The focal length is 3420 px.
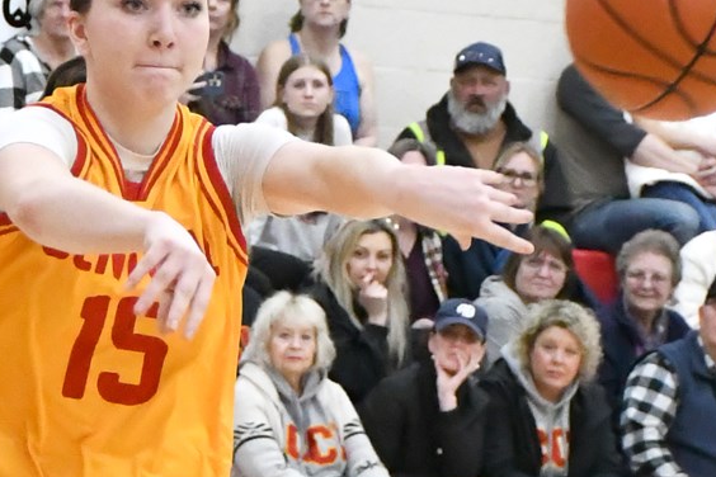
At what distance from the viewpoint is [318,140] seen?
524 inches

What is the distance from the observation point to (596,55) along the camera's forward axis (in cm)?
915

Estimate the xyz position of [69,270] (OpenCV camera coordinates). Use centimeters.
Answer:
(-47, 5, 555)

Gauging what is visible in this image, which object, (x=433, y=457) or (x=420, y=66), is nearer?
(x=433, y=457)

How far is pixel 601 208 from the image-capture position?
598 inches

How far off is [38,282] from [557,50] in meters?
11.5

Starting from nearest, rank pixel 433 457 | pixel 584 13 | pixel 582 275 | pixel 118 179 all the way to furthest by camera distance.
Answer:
pixel 118 179 → pixel 584 13 → pixel 433 457 → pixel 582 275

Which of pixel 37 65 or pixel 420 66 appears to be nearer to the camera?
pixel 37 65

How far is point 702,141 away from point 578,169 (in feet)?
3.16

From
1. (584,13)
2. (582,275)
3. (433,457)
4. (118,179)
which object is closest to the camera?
(118,179)

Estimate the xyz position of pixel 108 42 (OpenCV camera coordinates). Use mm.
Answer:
(-415, -326, 5692)

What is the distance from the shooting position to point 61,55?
13.9m

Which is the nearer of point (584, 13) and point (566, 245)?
point (584, 13)

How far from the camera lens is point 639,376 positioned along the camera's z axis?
12.6 metres

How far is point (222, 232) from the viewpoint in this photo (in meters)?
5.76

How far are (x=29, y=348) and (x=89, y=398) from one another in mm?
128

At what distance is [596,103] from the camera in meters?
16.3

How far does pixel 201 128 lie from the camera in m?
5.92

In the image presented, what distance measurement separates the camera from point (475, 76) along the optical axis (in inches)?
571

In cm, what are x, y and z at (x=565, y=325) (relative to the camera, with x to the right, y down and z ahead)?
(74, 31, 1229)

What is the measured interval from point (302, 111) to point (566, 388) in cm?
177

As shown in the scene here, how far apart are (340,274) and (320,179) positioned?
691cm

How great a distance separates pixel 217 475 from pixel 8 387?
1.35 ft
